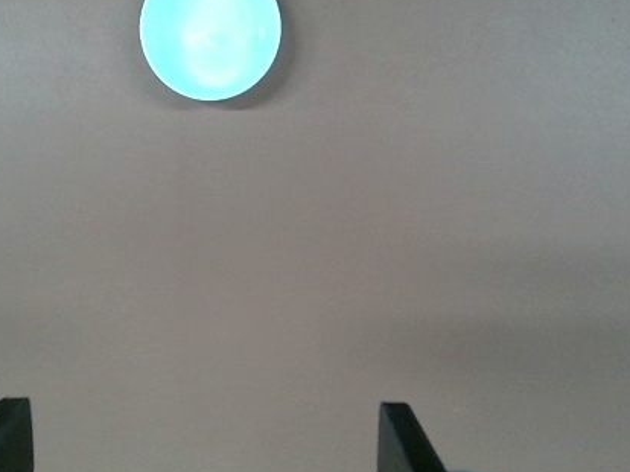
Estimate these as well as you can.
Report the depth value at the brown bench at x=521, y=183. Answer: Roughly 55.1 cm from the viewpoint.
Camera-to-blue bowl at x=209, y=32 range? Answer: Maybe 51.1 cm.
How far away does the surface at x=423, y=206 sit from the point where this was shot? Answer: It's 55.1 cm away.
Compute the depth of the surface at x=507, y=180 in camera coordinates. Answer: Somewhere near 55.0 cm.
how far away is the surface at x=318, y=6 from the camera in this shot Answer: Estimated at 51.6 cm.
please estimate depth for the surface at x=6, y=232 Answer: The camera is 53.8 cm from the surface at x=6, y=232.
